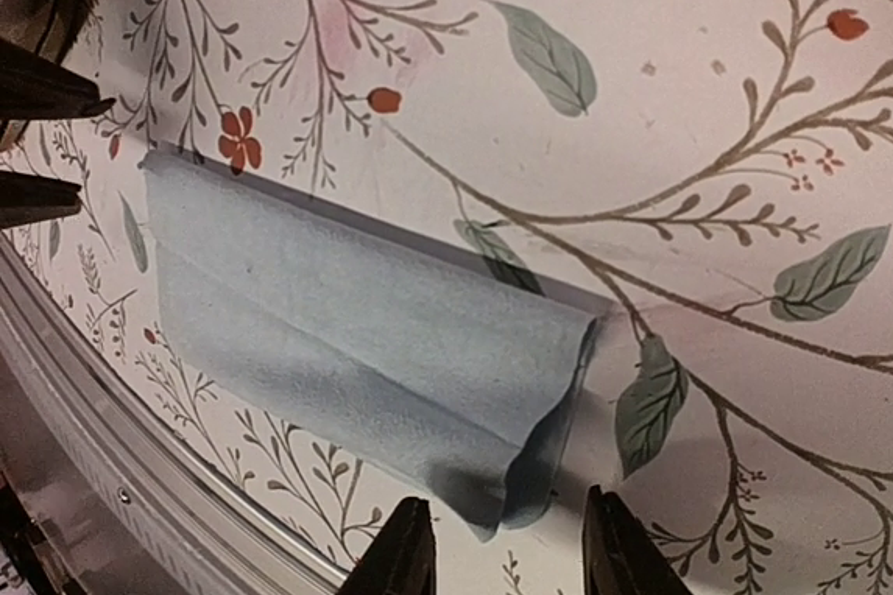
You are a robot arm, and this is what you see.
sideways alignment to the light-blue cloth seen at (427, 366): left: 17 mm
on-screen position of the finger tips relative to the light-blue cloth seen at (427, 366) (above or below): below
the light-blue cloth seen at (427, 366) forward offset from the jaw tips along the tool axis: 26 mm
